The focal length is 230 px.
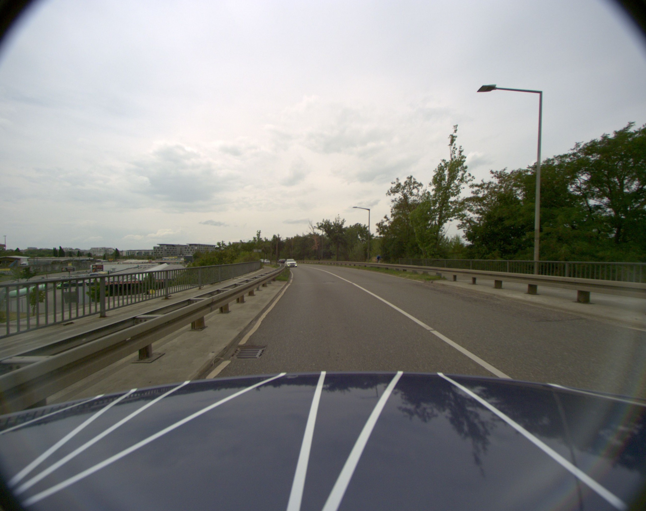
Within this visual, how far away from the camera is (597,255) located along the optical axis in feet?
27.9

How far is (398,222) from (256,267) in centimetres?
1563

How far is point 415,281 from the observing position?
12.6 meters

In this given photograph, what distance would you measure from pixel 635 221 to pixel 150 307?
19585 millimetres

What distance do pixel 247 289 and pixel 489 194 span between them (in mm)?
25215

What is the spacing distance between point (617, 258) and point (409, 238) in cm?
1942

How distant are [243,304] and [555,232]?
1338 cm

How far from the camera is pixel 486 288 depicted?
29.3 feet

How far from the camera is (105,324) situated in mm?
5272

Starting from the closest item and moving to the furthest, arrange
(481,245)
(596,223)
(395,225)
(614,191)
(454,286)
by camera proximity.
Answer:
(454,286) < (614,191) < (596,223) < (481,245) < (395,225)

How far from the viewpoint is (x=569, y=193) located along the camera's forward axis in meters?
13.5

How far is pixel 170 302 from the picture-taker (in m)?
8.01

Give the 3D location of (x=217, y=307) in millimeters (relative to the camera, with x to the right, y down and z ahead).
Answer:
(-2298, 1050, 4885)

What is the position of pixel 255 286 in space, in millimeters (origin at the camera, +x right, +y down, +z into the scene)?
(-2463, 1032, 8174)

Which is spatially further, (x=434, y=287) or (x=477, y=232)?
(x=477, y=232)

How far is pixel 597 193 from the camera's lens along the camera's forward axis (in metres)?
12.2

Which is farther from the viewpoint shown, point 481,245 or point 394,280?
point 481,245

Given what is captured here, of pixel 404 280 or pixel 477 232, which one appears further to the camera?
pixel 477 232

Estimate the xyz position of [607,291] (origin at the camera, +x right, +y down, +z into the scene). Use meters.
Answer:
(6.36, 0.74, 5.09)

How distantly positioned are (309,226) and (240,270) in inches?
1400

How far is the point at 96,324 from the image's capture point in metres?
5.37

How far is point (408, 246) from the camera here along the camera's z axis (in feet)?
78.6

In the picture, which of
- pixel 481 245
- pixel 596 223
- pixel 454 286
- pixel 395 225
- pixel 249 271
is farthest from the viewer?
pixel 395 225
